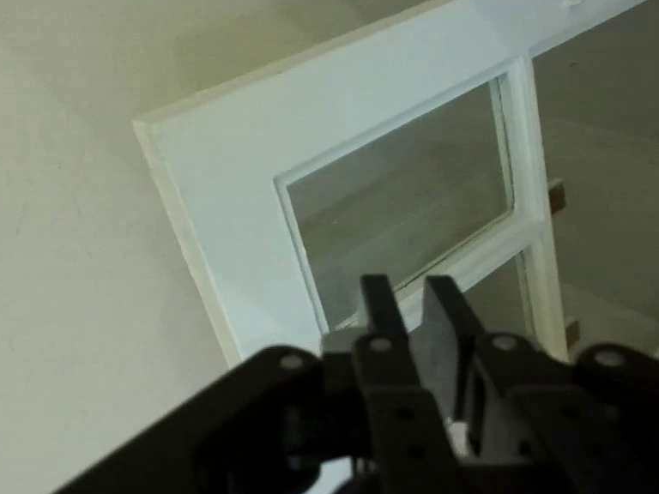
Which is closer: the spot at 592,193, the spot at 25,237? It looks like the spot at 25,237 is nearer.
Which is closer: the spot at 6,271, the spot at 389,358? It looks like the spot at 389,358 is nearer.
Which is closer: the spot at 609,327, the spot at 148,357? It looks like the spot at 148,357 is nearer.
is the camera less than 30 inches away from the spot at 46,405 yep
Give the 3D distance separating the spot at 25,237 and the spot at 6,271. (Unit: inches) Around 1 inch, point to point.
